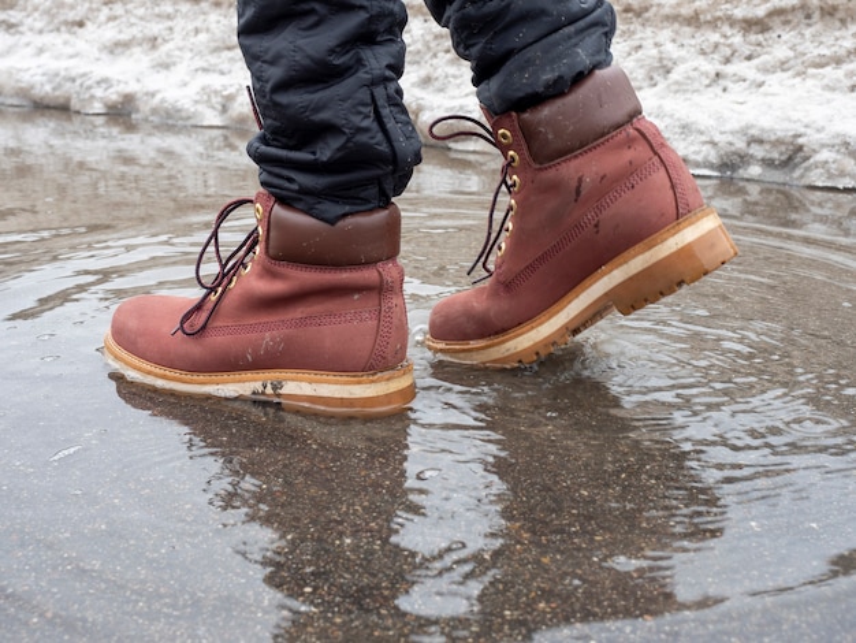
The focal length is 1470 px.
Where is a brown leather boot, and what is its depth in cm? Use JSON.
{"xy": [580, 226], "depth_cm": 135.5}
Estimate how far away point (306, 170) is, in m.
1.27
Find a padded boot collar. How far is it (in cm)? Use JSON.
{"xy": [579, 115], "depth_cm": 132.8}
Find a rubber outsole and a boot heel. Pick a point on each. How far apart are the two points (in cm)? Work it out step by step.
Rubber outsole: pixel (606, 292), depth ≈ 135.2 cm
Boot heel: pixel (672, 260), depth ≈ 132.1 cm
Difference in the image plane ≈ 6.1 cm
Depth difference = 135.2 - 132.1 = 3.1 cm
Straight-line distance = √(difference in the image plane² + depth difference²) = √(6.1² + 3.1²) = 6.8 cm
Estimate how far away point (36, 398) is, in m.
1.29
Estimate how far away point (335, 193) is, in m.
1.27
